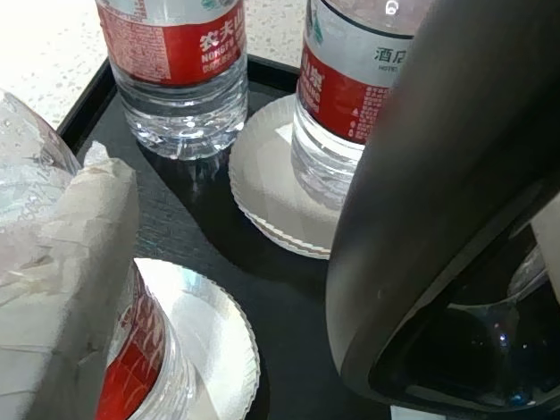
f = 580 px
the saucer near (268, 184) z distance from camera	26.2 cm.
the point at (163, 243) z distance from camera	26.6 cm.
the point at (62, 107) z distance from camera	31.1 cm.
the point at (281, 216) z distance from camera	25.6 cm.
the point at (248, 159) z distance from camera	27.0 cm.
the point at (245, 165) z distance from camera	26.8 cm.
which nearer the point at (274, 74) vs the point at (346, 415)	The point at (346, 415).
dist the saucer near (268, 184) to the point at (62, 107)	13.0 cm.
